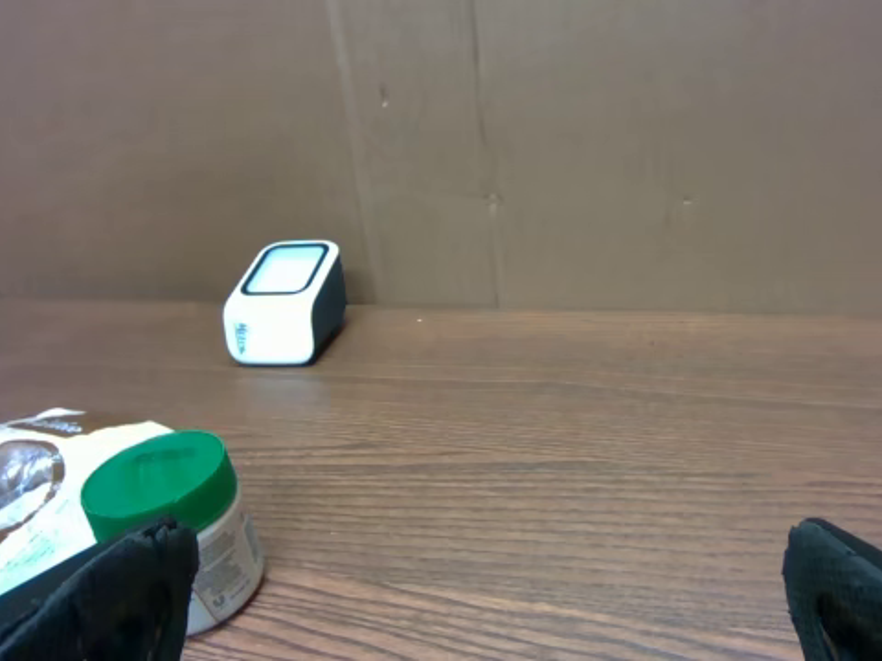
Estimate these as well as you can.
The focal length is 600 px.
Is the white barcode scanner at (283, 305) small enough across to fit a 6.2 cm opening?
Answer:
No.
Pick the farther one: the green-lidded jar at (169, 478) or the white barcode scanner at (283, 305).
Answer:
white barcode scanner
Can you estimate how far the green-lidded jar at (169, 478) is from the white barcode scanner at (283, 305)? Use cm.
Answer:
28.3
